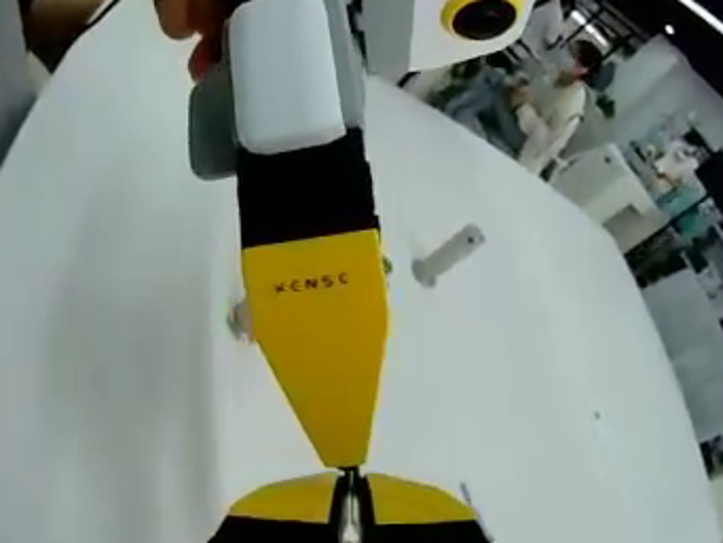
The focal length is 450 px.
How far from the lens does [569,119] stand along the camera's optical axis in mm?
1931

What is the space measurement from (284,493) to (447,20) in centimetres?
14.1

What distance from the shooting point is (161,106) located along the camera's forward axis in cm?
30.0

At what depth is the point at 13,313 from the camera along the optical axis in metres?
0.163

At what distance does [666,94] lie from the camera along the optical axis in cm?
435.3

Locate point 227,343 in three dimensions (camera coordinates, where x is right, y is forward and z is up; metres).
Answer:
(-0.072, 0.232, -0.039)

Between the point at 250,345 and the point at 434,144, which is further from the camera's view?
the point at 434,144

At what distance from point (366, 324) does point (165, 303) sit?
172mm

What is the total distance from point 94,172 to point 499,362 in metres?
0.355

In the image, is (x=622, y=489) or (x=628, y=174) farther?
(x=628, y=174)

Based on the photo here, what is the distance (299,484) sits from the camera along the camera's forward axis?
0.327ft

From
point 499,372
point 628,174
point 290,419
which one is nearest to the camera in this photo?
point 290,419

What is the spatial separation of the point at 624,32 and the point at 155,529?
251.97 inches

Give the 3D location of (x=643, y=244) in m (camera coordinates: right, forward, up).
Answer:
(2.454, 3.340, 0.248)

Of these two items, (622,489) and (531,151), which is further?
(531,151)

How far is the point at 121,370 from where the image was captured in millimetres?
187

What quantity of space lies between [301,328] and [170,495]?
0.465ft

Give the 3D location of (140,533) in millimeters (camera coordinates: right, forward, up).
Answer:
(-93, 150, -112)

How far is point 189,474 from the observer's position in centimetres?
17.9

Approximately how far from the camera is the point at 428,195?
47.5 cm

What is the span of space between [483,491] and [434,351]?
0.370 feet

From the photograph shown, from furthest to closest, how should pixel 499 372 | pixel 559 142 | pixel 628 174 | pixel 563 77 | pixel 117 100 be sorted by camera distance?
1. pixel 628 174
2. pixel 559 142
3. pixel 563 77
4. pixel 499 372
5. pixel 117 100

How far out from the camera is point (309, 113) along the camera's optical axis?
0.077m
